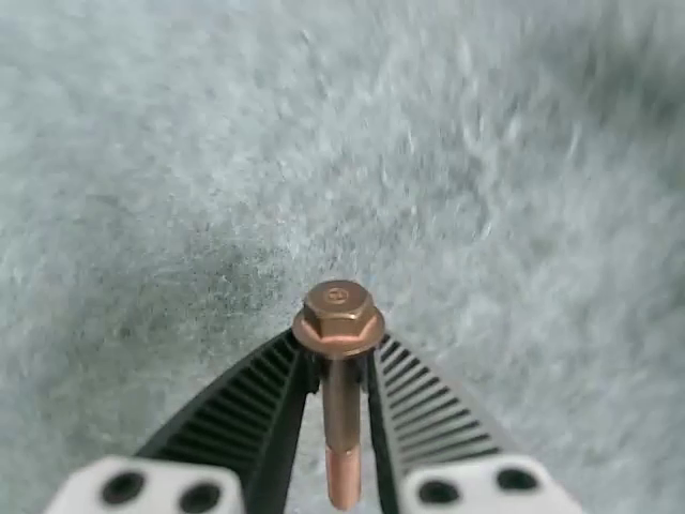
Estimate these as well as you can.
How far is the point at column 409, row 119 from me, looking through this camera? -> Approx. 8 inches
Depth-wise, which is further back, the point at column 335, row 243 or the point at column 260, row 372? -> The point at column 335, row 243
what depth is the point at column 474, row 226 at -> Approx. 8 inches
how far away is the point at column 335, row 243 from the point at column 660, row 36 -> Approx. 6 inches
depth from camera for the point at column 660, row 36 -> Approx. 7 inches
